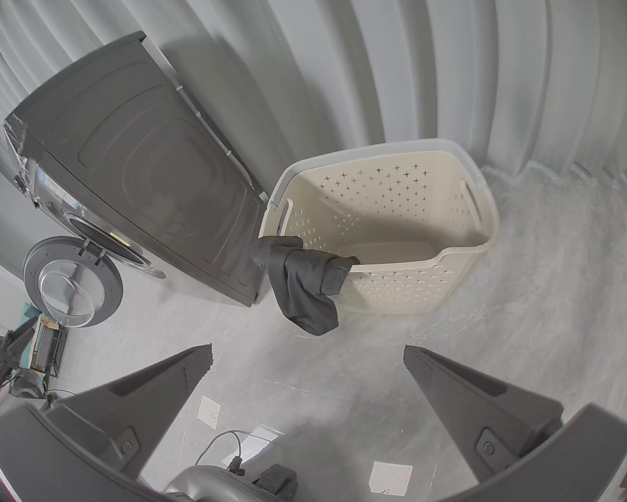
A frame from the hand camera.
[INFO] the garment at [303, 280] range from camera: 304 millimeters
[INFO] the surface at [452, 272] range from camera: 283 millimeters
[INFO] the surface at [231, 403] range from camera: 548 millimeters
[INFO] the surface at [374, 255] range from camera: 651 millimeters
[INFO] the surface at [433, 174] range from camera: 390 millimeters
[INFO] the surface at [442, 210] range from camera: 445 millimeters
